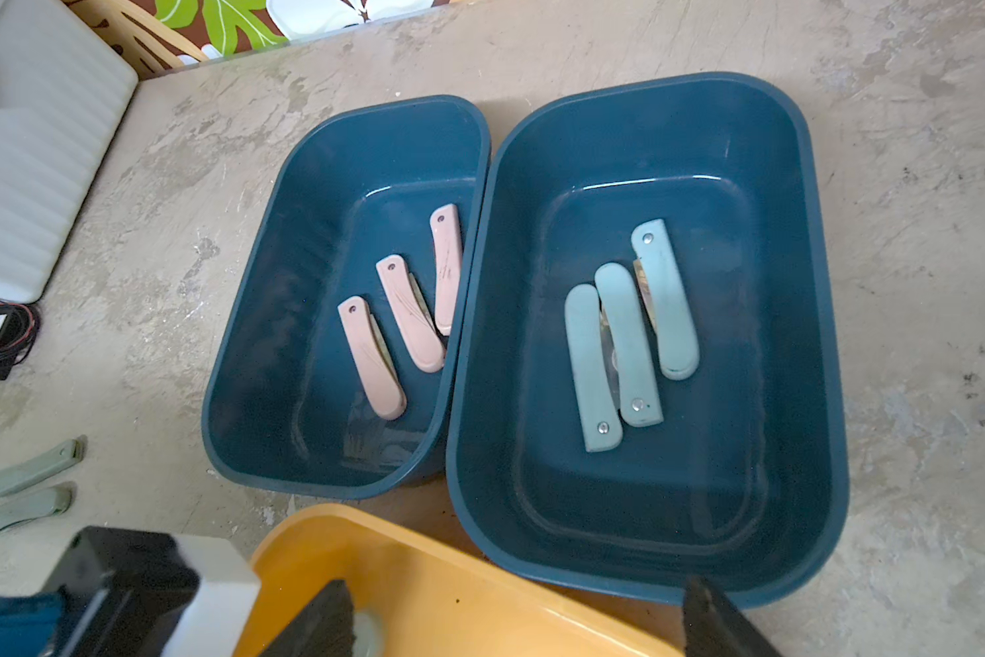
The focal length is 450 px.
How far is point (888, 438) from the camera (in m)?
0.221
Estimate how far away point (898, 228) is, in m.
0.251
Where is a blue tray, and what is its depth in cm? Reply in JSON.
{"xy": [717, 495], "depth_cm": 23.0}
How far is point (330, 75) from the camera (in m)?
0.461
